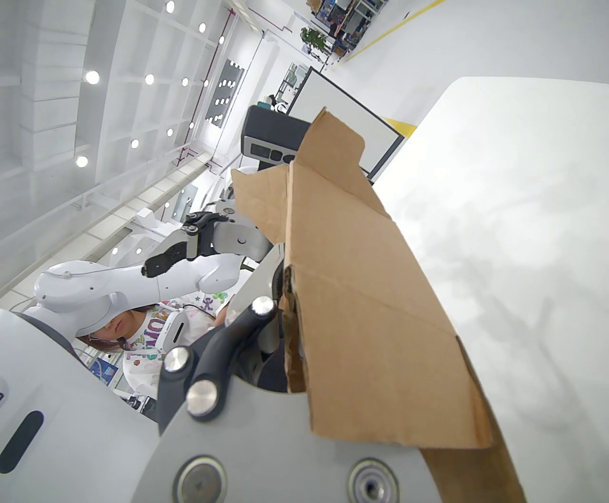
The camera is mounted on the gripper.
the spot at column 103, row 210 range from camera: 5.09 m.
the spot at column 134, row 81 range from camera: 4.24 m.
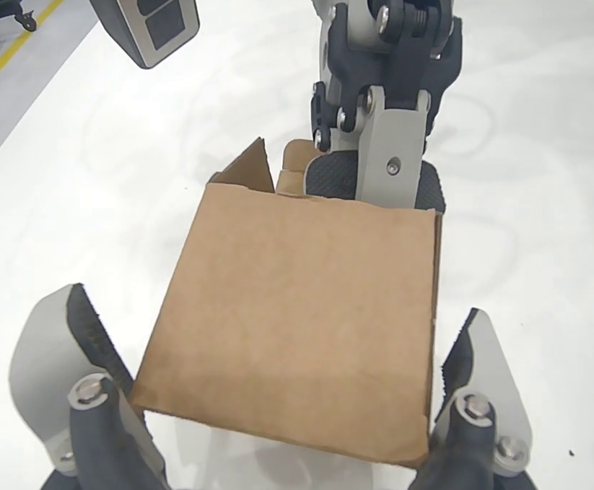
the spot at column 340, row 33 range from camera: 0.12 m.
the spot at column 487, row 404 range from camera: 0.08 m.
